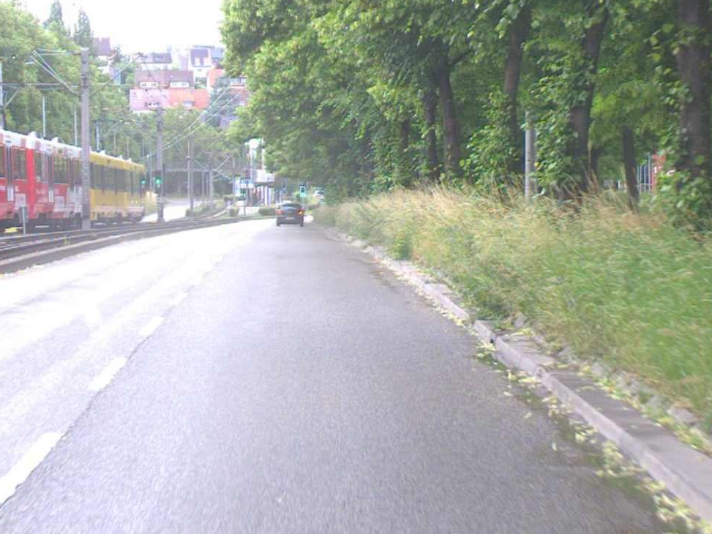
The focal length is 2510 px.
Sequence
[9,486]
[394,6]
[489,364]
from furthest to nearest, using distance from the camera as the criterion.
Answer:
[394,6]
[489,364]
[9,486]

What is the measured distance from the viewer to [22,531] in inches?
426

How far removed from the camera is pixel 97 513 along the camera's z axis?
37.4 feet

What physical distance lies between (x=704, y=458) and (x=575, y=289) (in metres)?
7.15

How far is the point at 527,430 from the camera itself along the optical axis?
15.3 meters

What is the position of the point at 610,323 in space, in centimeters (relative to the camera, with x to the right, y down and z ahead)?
(185, 41, 1824)

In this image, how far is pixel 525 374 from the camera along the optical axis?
19.6 m

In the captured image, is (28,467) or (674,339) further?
(674,339)

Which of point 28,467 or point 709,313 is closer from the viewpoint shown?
point 28,467

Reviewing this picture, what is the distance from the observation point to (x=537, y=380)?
19.1 metres

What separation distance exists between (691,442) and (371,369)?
634cm

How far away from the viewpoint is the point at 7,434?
14.7 m

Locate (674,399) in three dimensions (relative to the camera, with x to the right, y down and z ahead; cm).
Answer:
(192, 79, 1521)

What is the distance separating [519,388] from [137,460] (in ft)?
17.7

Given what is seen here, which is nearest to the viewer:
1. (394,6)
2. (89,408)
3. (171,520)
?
(171,520)

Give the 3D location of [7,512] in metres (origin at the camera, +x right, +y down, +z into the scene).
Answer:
(-1.56, 1.09, 11.24)

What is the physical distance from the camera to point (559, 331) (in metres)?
20.1

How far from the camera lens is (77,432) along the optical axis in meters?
14.7

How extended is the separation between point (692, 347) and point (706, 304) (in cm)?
66

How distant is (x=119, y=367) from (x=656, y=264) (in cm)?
431

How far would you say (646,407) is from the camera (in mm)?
15596

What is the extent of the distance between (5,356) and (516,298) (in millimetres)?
5507

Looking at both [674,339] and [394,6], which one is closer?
[674,339]
